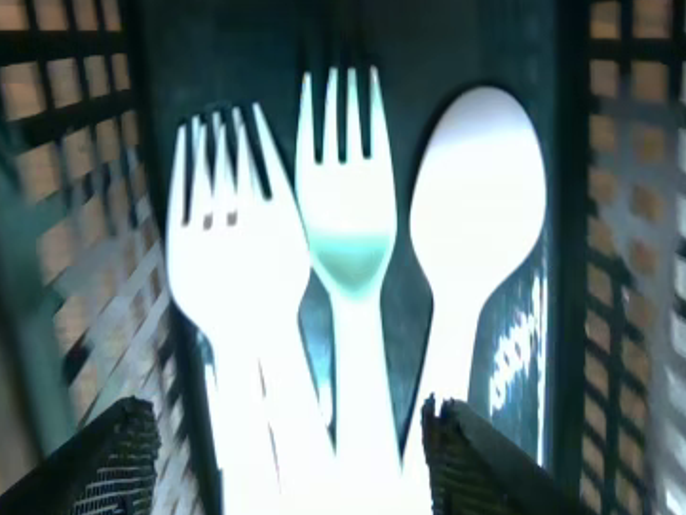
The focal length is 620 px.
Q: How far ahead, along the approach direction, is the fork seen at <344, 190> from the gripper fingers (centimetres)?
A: It's 7.7 cm.
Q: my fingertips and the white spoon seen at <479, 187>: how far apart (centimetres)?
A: Looks like 9.3 cm.
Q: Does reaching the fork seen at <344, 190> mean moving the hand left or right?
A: Looks like right.
